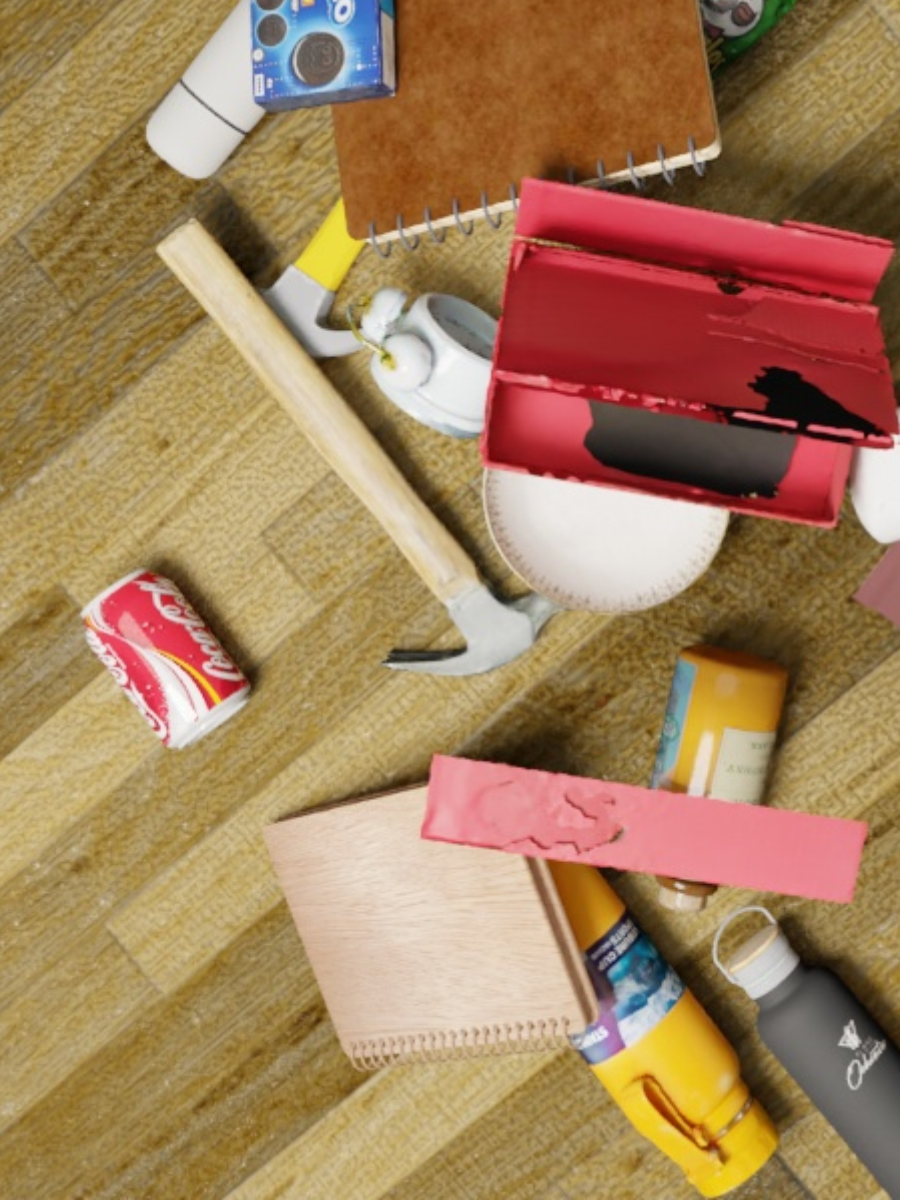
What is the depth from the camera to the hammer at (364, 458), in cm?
112.6
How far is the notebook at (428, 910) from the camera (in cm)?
110.8
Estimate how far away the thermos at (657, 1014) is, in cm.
111.1
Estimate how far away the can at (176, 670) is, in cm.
115.1
